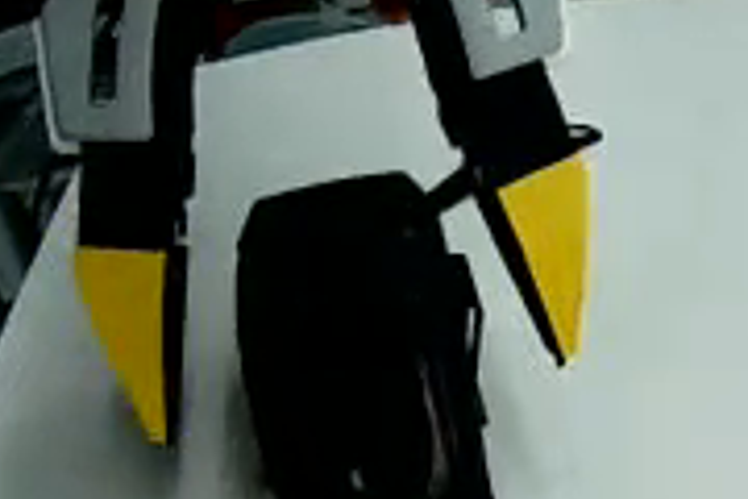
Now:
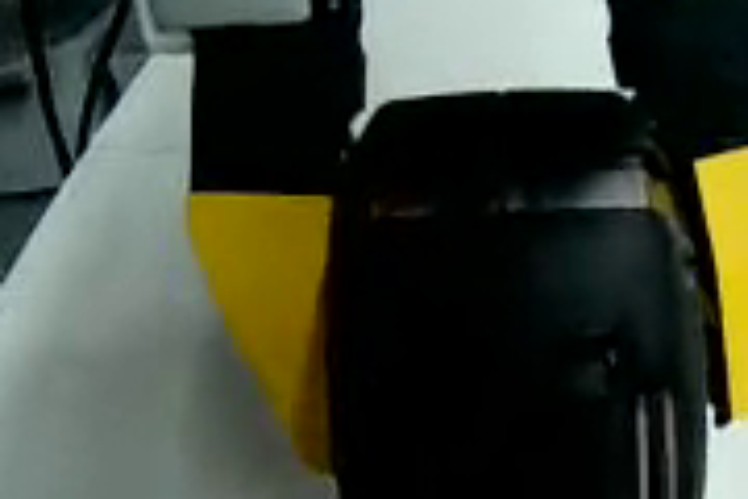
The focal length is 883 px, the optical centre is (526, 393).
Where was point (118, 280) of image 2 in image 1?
[82, 360]
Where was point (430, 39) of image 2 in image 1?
[308, 133]
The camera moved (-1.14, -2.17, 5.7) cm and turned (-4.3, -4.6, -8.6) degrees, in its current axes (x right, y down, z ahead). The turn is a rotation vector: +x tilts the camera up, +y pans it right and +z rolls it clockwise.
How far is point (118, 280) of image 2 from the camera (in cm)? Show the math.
Same point in image 1: (82, 360)
Lens distortion: too large to triangulate
Estimated depth ≈ 22.1 cm
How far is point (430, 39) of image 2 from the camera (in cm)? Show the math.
Same point in image 1: (308, 133)
Lens distortion: too large to triangulate
Estimated depth ≈ 31.8 cm
